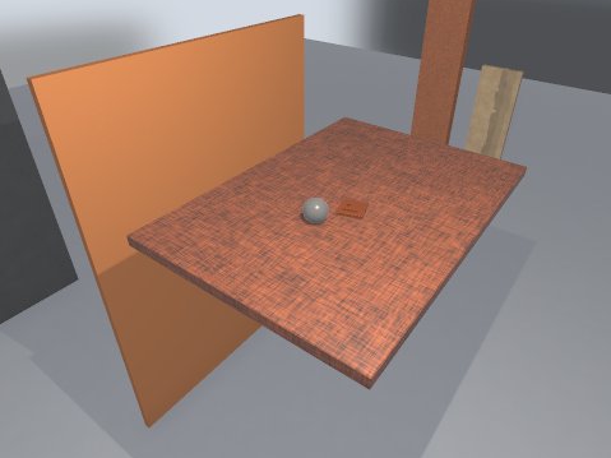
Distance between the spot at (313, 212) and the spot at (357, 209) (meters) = 0.123 metres
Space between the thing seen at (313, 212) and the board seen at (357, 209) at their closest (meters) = 0.029 metres
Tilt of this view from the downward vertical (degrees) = 55 degrees
